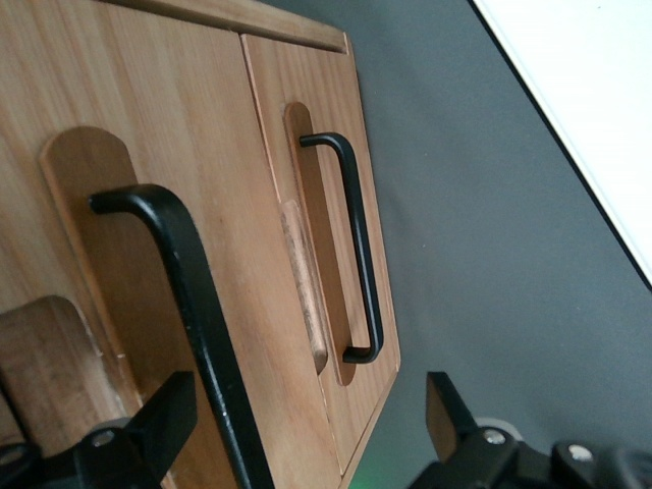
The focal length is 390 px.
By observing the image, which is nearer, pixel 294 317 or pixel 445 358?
pixel 294 317

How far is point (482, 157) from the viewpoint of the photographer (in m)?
0.339

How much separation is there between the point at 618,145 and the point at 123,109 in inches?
12.98

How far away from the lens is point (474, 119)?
13.04 inches

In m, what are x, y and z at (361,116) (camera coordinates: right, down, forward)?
(0.028, -0.119, 0.364)

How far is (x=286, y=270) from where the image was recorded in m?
0.240

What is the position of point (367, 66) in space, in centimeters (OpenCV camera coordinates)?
(3.3, -16.1, 35.4)

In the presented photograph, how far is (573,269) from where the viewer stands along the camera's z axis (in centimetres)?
33.8

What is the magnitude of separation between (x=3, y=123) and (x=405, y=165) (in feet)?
1.018

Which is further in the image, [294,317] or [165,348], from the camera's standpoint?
[294,317]

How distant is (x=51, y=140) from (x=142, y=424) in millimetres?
89

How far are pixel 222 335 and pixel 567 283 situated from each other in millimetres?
323

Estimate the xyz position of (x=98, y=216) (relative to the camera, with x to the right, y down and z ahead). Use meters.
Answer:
(-0.077, -0.009, 0.129)

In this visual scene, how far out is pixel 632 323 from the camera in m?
0.333

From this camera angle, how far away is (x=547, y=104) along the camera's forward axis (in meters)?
0.302

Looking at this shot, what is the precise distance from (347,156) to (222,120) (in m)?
0.088

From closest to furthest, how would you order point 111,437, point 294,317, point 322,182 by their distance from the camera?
point 111,437 < point 294,317 < point 322,182

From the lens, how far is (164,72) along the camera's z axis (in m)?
0.161

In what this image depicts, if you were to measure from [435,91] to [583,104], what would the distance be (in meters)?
0.112

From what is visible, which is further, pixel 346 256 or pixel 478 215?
pixel 478 215

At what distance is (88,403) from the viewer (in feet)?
0.437

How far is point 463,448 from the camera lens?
3.72 inches

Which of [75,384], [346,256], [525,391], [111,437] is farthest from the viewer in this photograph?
[525,391]
